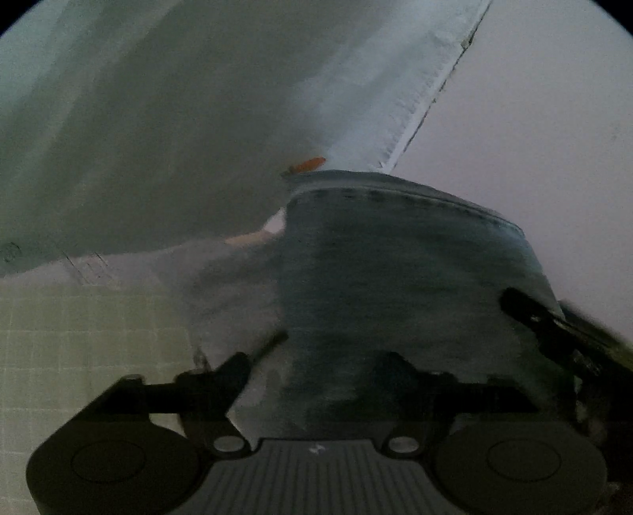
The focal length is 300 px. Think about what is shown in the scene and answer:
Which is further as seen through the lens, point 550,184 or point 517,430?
point 550,184

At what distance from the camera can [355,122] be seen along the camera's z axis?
37.0 centimetres

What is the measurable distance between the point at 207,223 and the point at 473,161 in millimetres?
390

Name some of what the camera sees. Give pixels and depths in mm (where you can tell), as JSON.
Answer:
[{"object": "denim garment", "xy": [403, 285]}, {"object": "pale sheet", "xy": [190, 118], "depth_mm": 304}]

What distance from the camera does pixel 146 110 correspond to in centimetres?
26.0

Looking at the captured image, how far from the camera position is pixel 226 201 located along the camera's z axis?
43.0 centimetres

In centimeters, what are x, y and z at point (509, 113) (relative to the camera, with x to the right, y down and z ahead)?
(19.3, -17.5, 21.2)

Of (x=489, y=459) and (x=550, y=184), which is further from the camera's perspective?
(x=550, y=184)

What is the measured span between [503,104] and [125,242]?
0.52m

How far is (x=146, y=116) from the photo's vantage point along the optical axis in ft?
0.87

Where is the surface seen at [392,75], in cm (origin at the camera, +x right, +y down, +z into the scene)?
(9.9, -28.3, 31.0)

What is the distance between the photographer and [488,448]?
51 mm

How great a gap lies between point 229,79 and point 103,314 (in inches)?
13.22

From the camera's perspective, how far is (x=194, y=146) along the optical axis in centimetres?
33.9

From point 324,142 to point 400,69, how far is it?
6.36 inches

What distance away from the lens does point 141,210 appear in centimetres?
35.5

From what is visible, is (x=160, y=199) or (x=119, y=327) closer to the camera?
(x=119, y=327)

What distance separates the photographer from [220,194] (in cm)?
41.6
